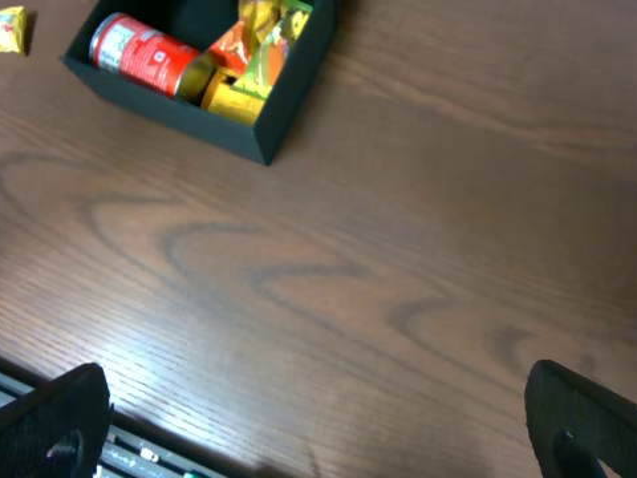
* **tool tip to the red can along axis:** 354 mm
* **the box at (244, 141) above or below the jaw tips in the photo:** above
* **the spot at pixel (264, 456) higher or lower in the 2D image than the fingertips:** lower
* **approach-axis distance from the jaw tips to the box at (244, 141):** 320 mm
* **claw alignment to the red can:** 162 mm to the left and 62 mm up
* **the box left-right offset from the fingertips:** 62 mm to the left
